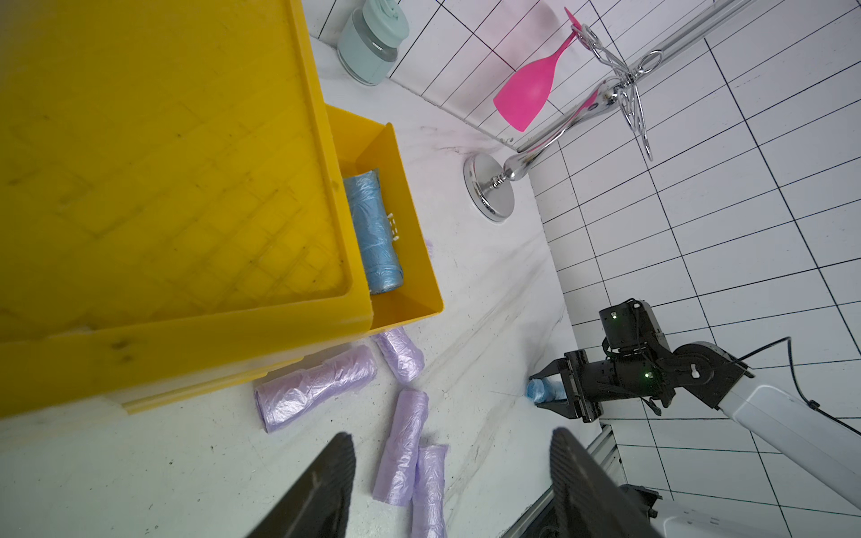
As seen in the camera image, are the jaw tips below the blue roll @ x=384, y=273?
Yes.
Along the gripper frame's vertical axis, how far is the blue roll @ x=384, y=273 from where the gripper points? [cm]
Go 4.1 cm down.
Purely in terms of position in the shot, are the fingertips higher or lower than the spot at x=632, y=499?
The fingertips are higher in the shot.
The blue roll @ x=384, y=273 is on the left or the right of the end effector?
left
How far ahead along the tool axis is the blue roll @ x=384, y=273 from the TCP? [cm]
Around 18.6 cm forward.
